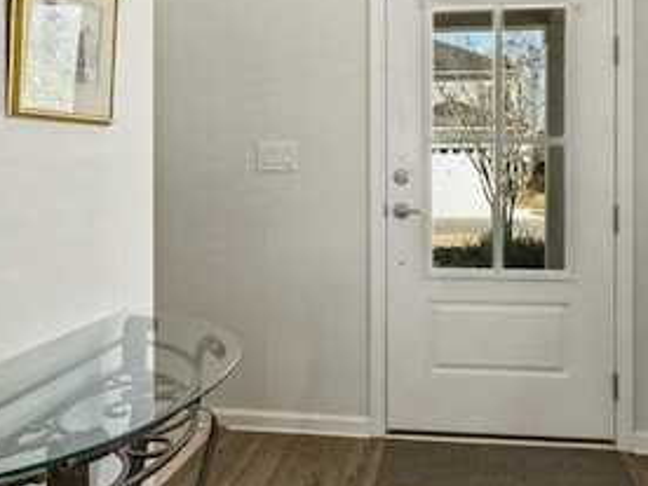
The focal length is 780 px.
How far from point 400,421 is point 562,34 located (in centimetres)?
167

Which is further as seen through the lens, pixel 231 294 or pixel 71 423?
pixel 231 294

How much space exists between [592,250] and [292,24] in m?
1.50

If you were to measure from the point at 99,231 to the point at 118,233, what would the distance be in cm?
11

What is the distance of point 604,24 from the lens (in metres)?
2.90

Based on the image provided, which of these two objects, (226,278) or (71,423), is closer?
(71,423)

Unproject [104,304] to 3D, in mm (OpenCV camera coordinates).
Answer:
(-572, 152, 2109)

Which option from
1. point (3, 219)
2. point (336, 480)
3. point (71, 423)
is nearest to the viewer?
point (71, 423)

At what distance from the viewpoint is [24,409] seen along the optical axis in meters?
1.37

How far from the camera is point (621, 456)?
3.00 m

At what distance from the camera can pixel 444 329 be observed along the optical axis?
3.17 meters

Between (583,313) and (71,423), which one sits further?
(583,313)

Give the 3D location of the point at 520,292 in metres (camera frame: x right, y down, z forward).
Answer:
(0.78, 0.19, 3.10)

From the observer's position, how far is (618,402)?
3.06 m

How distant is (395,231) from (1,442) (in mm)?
2112

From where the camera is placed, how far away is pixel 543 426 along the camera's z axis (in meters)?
3.14

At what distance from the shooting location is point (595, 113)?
2.95 meters

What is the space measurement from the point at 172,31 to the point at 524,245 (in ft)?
5.57

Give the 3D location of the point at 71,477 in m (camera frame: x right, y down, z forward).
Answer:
(-0.36, 0.33, 1.18)

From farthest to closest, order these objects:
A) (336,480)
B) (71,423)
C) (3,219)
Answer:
(336,480)
(3,219)
(71,423)

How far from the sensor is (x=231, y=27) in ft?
10.4

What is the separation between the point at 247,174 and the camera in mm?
3252

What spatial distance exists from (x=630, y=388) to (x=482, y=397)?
0.57 m
